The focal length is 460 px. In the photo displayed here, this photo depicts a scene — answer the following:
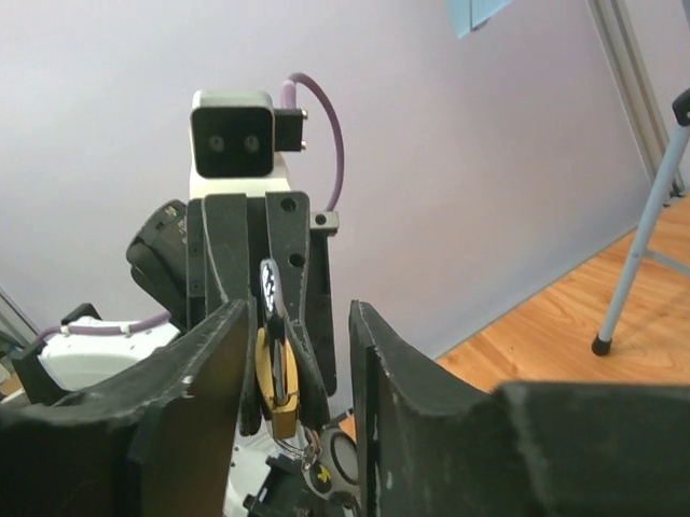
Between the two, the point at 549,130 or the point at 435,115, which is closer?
the point at 435,115

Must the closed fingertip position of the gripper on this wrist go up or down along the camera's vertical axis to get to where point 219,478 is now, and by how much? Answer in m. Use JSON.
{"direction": "down", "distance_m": 0.038}

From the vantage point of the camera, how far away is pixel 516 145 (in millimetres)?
780

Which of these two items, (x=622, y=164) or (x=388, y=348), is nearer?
(x=388, y=348)

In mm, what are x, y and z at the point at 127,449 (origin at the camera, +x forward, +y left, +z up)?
(62, 30, -26)

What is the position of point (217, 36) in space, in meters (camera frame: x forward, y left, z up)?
(0.636, 0.180, 0.314)

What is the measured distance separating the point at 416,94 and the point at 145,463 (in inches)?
28.63

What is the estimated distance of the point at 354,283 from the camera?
77.4 centimetres

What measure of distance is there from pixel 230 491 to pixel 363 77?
58.0 cm

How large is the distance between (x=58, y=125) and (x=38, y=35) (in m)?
0.117

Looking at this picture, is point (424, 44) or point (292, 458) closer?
point (292, 458)

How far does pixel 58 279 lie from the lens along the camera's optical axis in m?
0.661

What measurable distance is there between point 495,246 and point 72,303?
69.2cm

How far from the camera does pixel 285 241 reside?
21.0 cm

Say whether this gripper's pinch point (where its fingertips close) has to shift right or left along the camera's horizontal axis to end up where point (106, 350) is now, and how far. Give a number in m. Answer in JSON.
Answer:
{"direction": "left", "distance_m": 0.198}

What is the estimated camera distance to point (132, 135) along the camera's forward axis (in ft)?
2.096

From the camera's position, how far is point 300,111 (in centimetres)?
24.3

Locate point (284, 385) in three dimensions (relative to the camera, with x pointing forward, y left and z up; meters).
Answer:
(0.146, 0.019, -0.040)

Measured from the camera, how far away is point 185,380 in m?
0.086

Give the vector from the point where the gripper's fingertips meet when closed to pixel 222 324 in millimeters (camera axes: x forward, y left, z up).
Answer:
(-28, 16, 0)

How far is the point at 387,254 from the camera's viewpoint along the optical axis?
775 mm

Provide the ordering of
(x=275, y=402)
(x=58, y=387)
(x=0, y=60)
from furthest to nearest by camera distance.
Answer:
(x=0, y=60) → (x=58, y=387) → (x=275, y=402)

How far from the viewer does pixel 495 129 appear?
764 mm

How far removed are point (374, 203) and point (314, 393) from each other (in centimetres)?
61.8

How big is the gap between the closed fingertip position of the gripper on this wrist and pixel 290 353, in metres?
0.017

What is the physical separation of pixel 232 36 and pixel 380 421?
67.3cm

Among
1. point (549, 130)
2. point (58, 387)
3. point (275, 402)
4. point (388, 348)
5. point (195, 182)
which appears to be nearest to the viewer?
point (388, 348)
